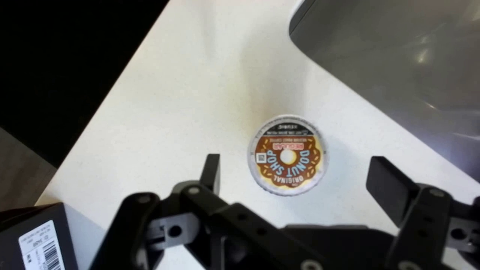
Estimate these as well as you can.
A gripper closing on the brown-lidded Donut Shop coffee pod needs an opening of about 1.8 in.
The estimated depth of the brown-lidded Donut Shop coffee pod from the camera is 6.4 in.
